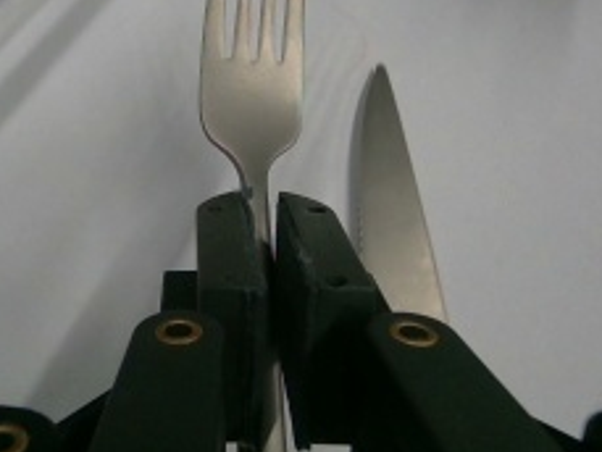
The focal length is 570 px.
- depth to the spot at (356, 27): 7.8 in
- greater camera distance (the spot at (421, 90), the spot at (251, 434)): the spot at (421, 90)
- depth at the spot at (432, 250): 6.4 in
- the spot at (429, 224) behind the spot at (314, 261) (depth): 3.3 in
- depth at the spot at (290, 356): 3.3 in
- range the spot at (432, 250) to the spot at (356, 27): 3.3 in
